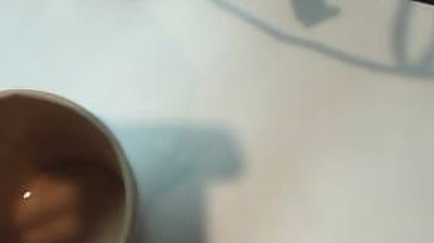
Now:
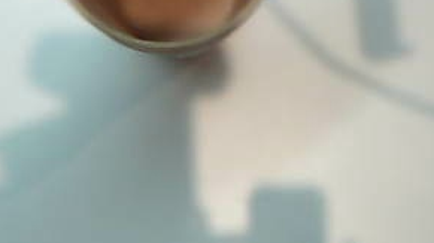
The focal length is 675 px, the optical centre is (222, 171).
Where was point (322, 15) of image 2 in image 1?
[226, 209]
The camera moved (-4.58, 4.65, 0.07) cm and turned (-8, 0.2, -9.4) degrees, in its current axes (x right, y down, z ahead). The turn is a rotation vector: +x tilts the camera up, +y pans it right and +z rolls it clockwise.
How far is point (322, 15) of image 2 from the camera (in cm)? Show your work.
Same point in image 1: (226, 209)
Lens distortion: small
Without the rotation = (226, 209) rotated by (8, -0.2, 9.4) degrees = (225, 115)
Shift in y = 115 − 15 = 100 px
Pixels from centre = 115 − 171 = -56 px
Depth = (focal length × move down − pixels from centre × move ahead) / shift = (675 × 4.65 − (-56) × 0.07) / 100 = (3138.75 − (-3.92)) / 100 = 3142.67 / 100 = 31.4 cm
